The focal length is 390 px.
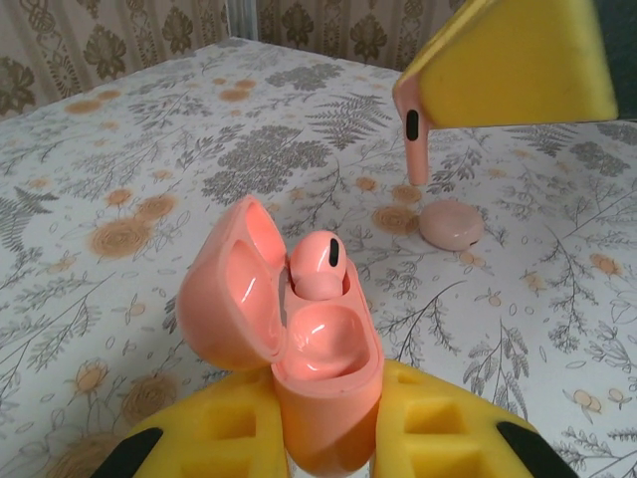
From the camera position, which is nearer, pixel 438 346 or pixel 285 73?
pixel 438 346

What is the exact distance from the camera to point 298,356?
0.075 meters

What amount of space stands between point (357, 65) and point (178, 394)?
0.555 metres

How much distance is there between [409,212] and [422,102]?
0.243 m

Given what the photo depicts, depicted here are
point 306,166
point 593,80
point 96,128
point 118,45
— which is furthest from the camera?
point 118,45

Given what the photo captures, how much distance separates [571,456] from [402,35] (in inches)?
24.26

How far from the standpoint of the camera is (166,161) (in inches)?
15.08

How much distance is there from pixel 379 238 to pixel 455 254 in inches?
2.33

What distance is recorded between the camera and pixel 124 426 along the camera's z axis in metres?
0.196

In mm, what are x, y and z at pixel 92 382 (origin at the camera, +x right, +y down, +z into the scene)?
(-127, 79, 212)

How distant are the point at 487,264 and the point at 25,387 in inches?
11.97

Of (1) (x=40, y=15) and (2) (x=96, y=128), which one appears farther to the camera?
(1) (x=40, y=15)

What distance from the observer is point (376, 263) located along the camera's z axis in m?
0.289

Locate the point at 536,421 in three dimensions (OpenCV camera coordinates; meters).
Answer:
(0.115, 0.097, 0.205)

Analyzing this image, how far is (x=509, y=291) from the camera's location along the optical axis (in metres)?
0.273

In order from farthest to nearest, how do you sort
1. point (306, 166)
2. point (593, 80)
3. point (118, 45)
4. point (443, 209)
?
point (118, 45) → point (306, 166) → point (443, 209) → point (593, 80)

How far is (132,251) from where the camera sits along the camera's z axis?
0.288 m

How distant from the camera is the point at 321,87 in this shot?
1.769 feet

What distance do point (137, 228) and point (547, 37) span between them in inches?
11.91

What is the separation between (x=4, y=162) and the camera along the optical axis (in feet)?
1.217

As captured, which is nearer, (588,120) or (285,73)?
(588,120)

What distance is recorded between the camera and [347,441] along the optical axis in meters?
0.070

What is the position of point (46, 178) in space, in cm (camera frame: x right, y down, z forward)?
(-25.4, -5.6, 35.4)
